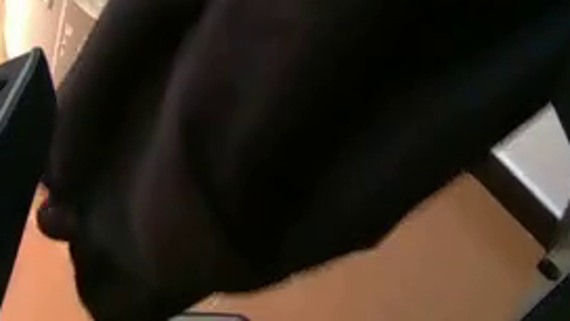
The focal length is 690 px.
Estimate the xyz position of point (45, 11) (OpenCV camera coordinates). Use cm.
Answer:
(-34.3, -21.3, 93.8)

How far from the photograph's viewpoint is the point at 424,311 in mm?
1414

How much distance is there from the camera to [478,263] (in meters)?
1.55

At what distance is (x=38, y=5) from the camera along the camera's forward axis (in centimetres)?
94.1

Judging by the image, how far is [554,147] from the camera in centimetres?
148.7

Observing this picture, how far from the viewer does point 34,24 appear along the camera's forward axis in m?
0.98

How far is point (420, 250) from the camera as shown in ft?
4.84

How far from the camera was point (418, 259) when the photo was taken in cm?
146.4

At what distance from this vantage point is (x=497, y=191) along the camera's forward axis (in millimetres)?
1645

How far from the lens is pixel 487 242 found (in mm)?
1598
